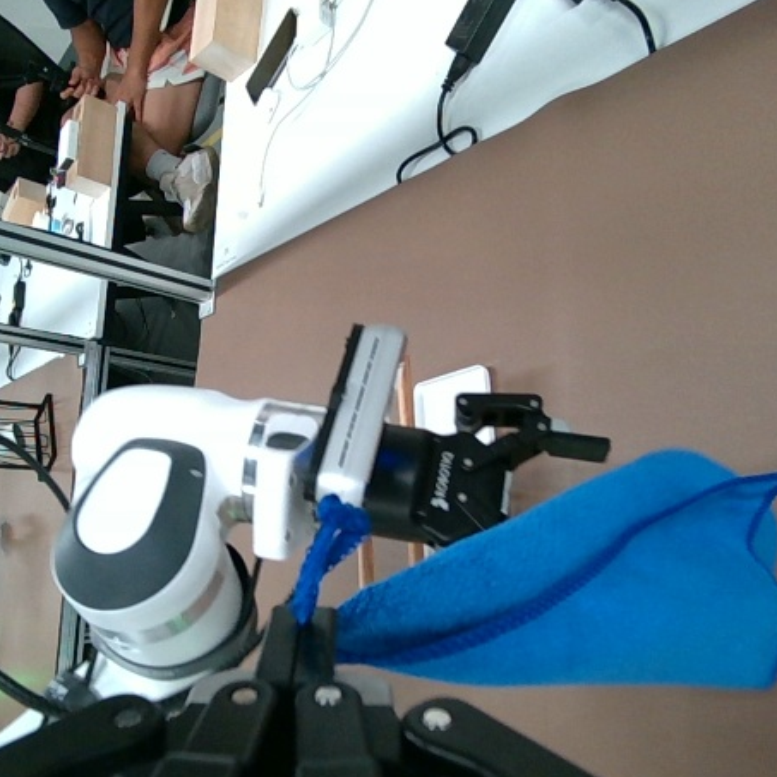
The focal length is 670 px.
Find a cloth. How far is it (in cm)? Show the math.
Location: (633, 578)
Opposite edges: (565, 684), (567, 493)
Size in pixels = sqrt((567 - 565)^2 + (684 - 493)^2) = 191 px
Actual size: about 6.1 cm
Depth = focal length * actual size / size in pixels = 670 * 6.1 / 191 = 21.4 cm
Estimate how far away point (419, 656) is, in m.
0.183
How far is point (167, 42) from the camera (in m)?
2.021
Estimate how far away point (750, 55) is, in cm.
55.8
